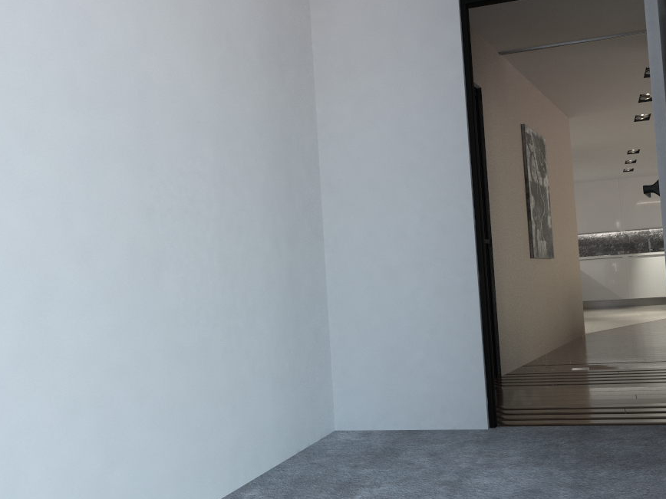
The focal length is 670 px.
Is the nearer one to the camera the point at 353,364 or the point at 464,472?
the point at 464,472

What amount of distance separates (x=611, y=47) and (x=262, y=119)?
358 cm

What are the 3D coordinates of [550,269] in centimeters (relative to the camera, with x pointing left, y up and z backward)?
(-206, -19, -621)

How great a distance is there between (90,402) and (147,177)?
70 cm

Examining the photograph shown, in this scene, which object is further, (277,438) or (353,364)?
(353,364)

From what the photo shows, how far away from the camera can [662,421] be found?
2.89m

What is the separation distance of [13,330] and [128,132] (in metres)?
0.70

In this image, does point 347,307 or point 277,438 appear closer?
point 277,438

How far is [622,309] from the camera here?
454 inches

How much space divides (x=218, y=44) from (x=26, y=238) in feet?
3.94

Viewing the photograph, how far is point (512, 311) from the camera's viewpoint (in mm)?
5042

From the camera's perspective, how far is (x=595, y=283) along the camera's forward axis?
12.4 metres

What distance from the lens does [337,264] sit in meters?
3.39

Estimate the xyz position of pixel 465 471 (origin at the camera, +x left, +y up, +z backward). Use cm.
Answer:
(-48, -82, -243)

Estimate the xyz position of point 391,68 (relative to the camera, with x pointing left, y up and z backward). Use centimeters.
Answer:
(-29, 89, -331)

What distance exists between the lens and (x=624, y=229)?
41.3 ft

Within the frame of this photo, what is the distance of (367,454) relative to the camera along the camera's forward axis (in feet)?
9.28

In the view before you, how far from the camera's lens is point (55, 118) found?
6.08ft

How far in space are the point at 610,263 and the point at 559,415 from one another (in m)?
10.0

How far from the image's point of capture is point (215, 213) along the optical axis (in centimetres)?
252

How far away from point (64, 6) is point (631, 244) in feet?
41.9

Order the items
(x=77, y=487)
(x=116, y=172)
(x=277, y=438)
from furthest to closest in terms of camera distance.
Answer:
(x=277, y=438) > (x=116, y=172) > (x=77, y=487)

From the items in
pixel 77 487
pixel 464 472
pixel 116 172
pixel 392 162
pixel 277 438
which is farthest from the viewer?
pixel 392 162
